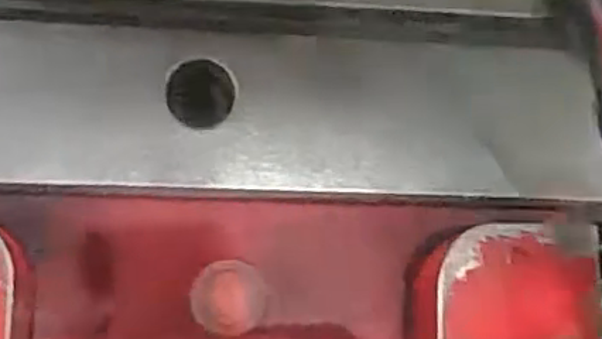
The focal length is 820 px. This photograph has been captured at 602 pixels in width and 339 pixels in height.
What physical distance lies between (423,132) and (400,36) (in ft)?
0.244

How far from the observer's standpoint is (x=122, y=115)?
0.599m

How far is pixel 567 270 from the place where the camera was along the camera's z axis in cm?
57.5

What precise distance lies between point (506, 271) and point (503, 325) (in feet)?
0.127

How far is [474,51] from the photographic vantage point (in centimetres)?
60.8

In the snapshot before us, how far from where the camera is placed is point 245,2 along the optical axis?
1.942ft

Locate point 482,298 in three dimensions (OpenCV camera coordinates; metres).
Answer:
(0.130, 0.093, 0.584)

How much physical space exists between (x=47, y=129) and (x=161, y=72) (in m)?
0.093

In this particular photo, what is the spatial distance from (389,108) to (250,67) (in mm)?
109

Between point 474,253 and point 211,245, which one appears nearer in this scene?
point 474,253

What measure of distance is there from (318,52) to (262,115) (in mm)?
62

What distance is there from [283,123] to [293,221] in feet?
0.288

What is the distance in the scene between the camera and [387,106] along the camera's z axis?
62.5 cm

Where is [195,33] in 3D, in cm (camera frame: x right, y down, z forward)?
(-7.5, -9.7, 59.3)

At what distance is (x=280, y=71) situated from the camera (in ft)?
2.000

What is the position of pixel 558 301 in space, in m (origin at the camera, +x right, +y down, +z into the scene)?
(0.183, 0.094, 0.577)

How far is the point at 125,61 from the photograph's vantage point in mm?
594

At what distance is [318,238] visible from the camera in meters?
0.661

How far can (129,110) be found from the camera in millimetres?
598
